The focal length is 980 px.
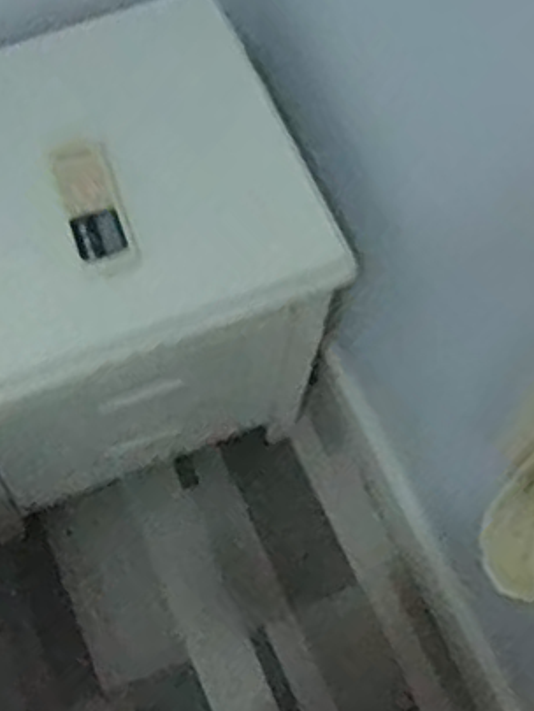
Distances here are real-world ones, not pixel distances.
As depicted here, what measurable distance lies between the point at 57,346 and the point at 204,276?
0.161 m

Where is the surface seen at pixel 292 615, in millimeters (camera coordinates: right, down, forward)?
(37, 367, 1373)

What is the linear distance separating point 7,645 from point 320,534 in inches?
18.47

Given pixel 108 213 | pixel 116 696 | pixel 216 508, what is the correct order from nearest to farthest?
pixel 108 213 → pixel 116 696 → pixel 216 508

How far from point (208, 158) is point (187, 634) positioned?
2.196 ft

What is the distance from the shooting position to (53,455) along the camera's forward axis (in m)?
1.230

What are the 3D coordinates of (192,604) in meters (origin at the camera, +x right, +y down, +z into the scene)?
(-0.103, 0.348, 1.346)

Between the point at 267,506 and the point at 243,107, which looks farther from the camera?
the point at 267,506

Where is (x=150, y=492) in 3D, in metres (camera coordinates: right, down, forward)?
(-0.165, 0.194, 1.379)

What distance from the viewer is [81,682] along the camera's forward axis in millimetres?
1270

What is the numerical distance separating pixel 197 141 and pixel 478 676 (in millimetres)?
809

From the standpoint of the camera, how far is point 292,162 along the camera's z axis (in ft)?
3.367

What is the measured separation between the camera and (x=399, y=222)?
3.705 feet

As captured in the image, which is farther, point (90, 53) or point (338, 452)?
point (338, 452)

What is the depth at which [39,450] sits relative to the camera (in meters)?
1.217

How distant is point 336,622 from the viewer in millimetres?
1377

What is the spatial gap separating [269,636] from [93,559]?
268mm

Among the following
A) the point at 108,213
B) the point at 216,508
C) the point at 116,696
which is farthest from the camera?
the point at 216,508

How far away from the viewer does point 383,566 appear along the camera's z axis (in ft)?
4.577

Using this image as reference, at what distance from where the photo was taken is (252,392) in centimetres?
142.8

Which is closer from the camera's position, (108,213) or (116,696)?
(108,213)

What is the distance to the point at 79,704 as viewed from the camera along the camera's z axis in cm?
125.7

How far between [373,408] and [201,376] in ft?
0.827
